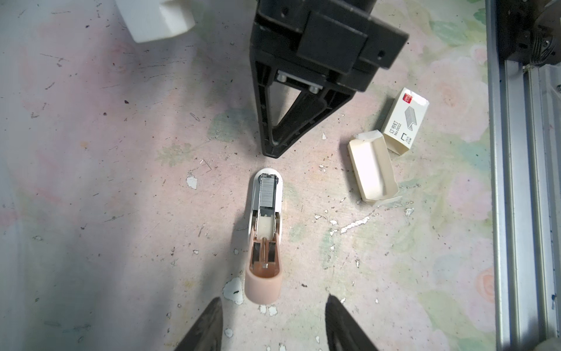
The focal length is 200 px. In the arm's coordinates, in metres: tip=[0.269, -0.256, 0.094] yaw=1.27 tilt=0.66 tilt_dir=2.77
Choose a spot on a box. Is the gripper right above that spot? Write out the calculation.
Box: at (402, 123)
Going straight down, the gripper lands at: (266, 271)
Error right in the image: about 0.132 m
Error up in the image: about 0.127 m
Image right, in the arm's axes = (cos(yaw), sin(yaw)) = (cos(1.27), sin(1.27)) = (0.296, 0.955)
Image up, in the arm's axes = (-sin(yaw), cos(yaw)) = (-0.955, 0.296)
Move = error right * image right + error up * image up = 0.132 * (0.296, 0.955) + 0.127 * (-0.955, 0.296) = (-0.082, 0.164) m
Target = tip + move = (0.269, -0.256) + (-0.082, 0.164) = (0.187, -0.092) m
Distance to move = sqrt((-0.082)^2 + 0.164^2) = 0.183 m
Lined up (within 0.02 m)? 0.183 >= 0.02, so no
